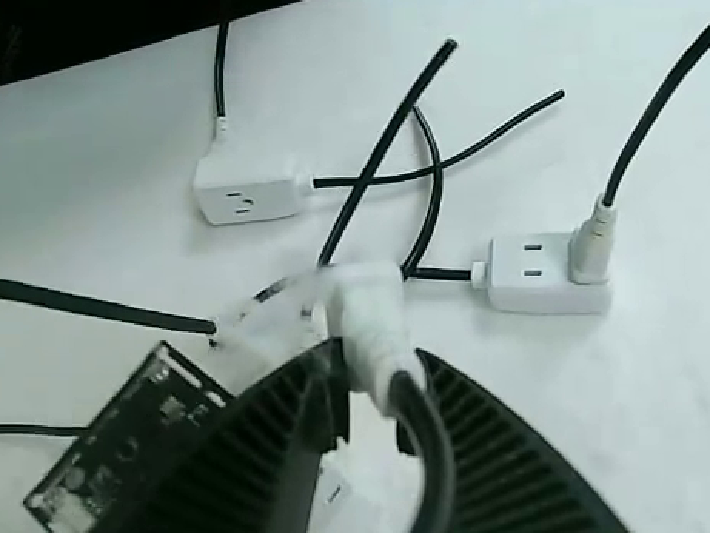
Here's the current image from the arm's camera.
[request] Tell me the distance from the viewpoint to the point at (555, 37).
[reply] 35.9 cm
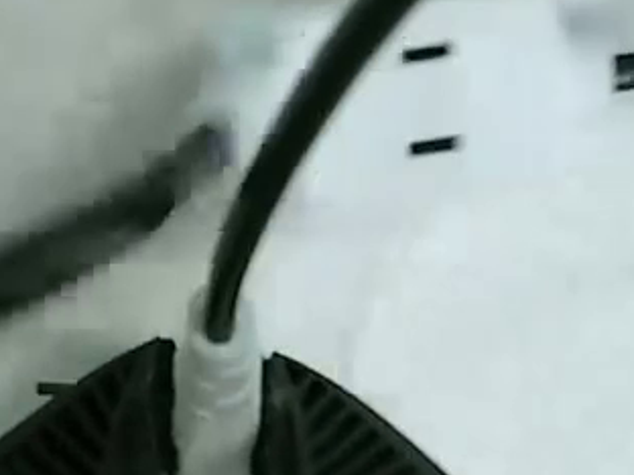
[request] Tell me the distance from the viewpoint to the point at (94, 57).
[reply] 14.3 cm
